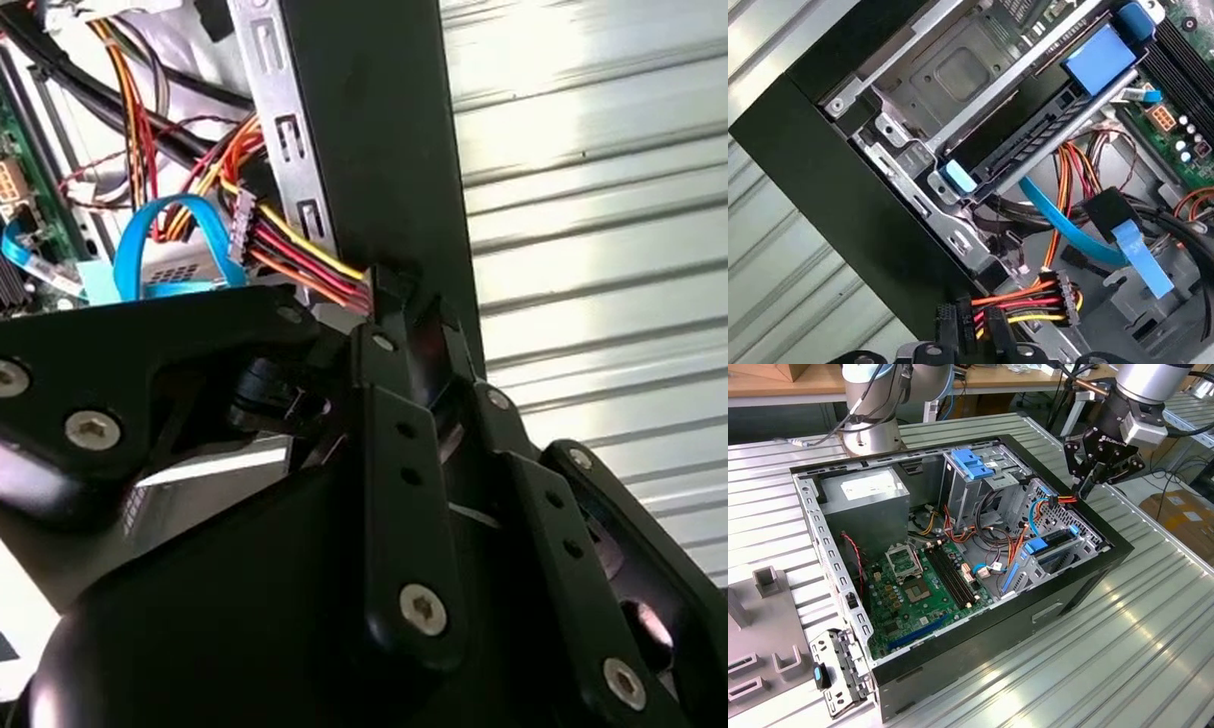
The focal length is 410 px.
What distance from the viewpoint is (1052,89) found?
0.192 m

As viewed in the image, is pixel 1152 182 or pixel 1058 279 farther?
pixel 1152 182

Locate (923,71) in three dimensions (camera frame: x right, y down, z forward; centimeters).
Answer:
(-3.9, -9.1, 33.4)

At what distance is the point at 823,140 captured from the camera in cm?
17.0

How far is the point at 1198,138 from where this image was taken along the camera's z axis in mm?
327

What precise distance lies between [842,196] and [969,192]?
5.6 cm

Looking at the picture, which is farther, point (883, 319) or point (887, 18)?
point (883, 319)

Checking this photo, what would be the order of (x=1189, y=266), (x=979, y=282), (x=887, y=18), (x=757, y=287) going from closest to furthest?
(x=887, y=18)
(x=979, y=282)
(x=1189, y=266)
(x=757, y=287)

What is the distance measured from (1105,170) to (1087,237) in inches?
5.31

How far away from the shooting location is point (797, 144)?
169 millimetres

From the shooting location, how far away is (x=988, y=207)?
29.3 centimetres

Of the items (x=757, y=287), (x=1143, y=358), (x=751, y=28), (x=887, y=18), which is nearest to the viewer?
(x=887, y=18)

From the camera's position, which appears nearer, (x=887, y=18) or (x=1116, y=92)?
(x=887, y=18)

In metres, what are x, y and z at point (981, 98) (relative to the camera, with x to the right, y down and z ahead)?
(0.004, -0.038, 0.189)

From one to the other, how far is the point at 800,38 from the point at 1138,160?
0.978 ft

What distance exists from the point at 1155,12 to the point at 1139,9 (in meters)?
0.010

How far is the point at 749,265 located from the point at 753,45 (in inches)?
7.45

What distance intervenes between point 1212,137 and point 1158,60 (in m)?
0.074

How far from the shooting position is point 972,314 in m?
0.166

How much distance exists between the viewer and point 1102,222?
147 mm

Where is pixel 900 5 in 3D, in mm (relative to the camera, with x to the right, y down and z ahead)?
(-29, -73, 165)

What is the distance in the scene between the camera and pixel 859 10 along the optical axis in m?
0.163

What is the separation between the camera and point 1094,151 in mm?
321
